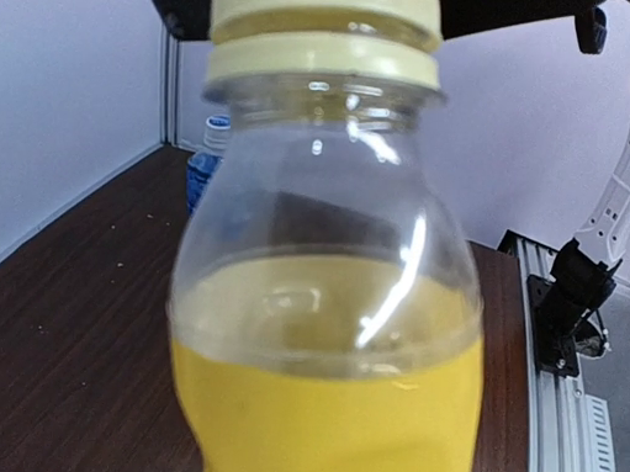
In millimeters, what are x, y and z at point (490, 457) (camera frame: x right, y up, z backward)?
(181, -226, -358)

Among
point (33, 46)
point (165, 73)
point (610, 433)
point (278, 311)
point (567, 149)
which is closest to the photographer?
point (278, 311)

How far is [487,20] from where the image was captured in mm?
96

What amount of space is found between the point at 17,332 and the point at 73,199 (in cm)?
28.0

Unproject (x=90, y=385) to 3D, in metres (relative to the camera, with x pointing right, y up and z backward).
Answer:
(-0.227, -0.147, -0.357)

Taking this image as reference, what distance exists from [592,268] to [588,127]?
0.289 meters

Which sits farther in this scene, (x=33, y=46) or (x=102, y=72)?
(x=102, y=72)

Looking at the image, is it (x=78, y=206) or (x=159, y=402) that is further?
(x=78, y=206)

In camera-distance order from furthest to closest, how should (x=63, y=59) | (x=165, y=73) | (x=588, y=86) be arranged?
(x=165, y=73) > (x=588, y=86) > (x=63, y=59)

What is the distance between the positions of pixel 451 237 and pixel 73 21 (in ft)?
2.119

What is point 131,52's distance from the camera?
0.631m

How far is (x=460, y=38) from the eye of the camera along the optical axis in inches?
22.19

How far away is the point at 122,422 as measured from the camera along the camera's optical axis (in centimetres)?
33.3

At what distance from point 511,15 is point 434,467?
10.5 cm

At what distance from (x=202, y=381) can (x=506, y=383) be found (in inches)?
19.10

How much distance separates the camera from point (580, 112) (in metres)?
0.569

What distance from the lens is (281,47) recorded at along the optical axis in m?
0.052

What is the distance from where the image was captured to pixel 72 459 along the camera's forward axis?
29.0 cm

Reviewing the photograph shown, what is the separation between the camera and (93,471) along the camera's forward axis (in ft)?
0.944

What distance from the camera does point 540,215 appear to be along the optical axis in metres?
0.687

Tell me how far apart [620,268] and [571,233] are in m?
0.128

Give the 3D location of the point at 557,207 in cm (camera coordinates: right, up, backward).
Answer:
(44.3, 5.7, -66.9)

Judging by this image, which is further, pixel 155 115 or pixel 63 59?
pixel 155 115
